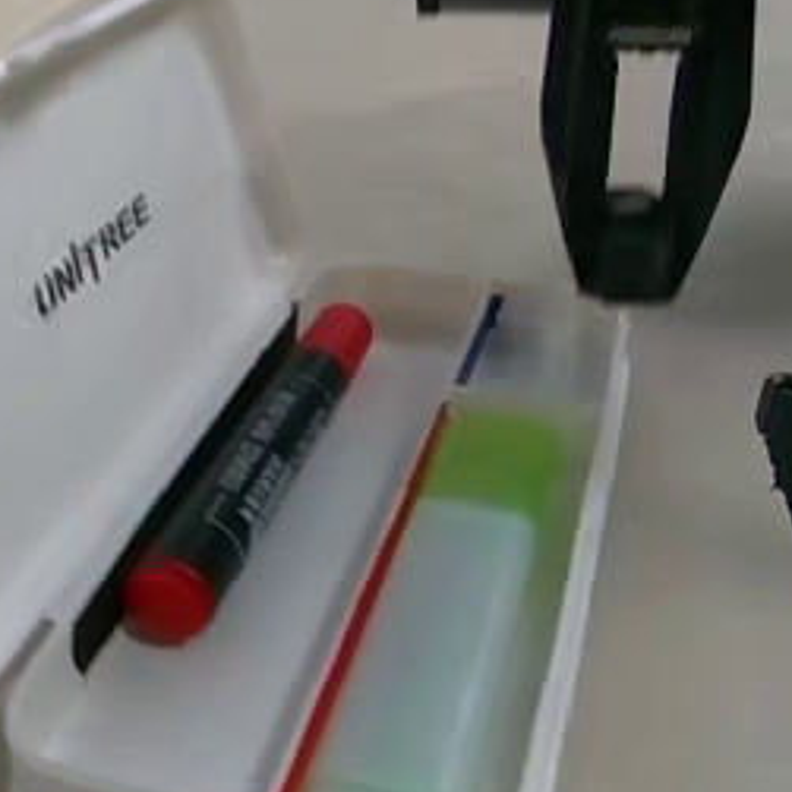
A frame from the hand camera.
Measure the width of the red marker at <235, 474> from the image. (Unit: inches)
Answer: 0.6 in
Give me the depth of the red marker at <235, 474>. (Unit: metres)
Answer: 0.265 m
